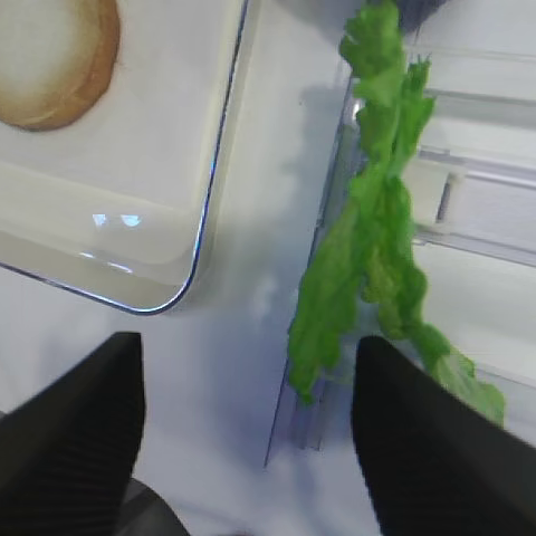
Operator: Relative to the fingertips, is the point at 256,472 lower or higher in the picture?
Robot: lower
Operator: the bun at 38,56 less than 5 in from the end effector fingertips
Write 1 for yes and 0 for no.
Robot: 0
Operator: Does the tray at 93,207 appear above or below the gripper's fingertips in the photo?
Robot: above
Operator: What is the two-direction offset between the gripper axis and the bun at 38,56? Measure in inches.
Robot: left: 4.2 in and up: 2.3 in
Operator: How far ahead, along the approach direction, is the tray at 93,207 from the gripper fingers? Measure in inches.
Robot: 6.7 in
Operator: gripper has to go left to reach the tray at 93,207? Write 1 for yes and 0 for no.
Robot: 1
